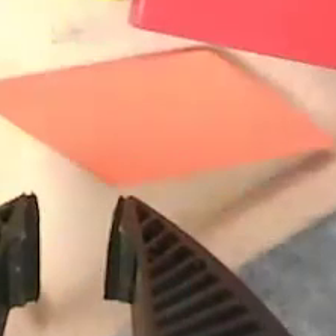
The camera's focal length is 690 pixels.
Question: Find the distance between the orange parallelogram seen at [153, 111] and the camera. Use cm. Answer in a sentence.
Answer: The depth is 14.5 centimetres.

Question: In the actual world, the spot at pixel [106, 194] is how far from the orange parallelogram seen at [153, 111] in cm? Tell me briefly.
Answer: Somewhere around 2.2 centimetres.

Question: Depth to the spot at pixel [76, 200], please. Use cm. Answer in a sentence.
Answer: The camera is 15.0 centimetres from the spot at pixel [76, 200].

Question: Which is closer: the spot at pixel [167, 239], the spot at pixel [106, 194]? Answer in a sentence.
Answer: That would be the spot at pixel [167, 239].

